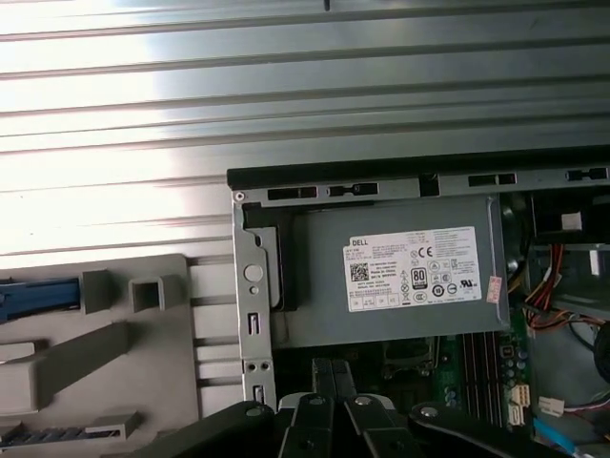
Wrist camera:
| the fixture seen at column 87, row 363 observed depth | 29.1 cm |
| estimated 3D distance, the fixture seen at column 87, row 363 to the disk seen at column 38, row 293 | 6.4 cm |
| viewer distance to the spot at pixel column 5, row 186 | 37.3 cm |
